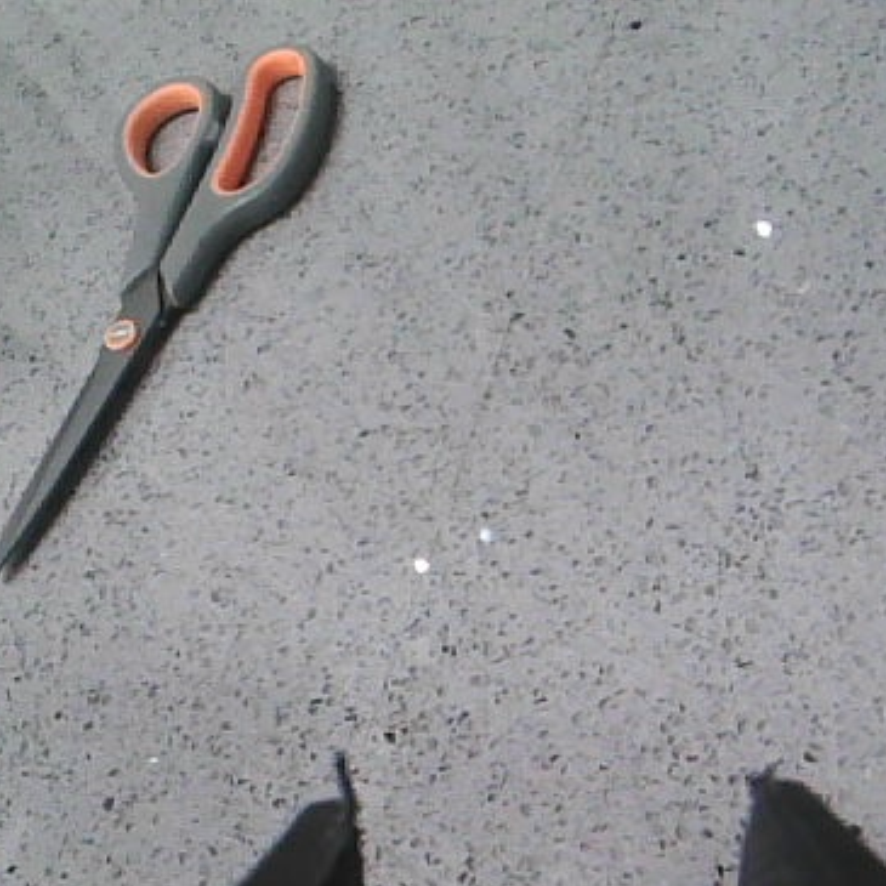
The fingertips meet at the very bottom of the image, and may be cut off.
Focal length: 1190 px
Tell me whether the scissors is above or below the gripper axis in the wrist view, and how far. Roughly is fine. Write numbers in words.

up by forty-three millimetres

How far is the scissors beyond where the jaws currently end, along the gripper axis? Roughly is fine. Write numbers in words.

two hundred ninety-four millimetres

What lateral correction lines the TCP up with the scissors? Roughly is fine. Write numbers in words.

left by one hundred nine millimetres

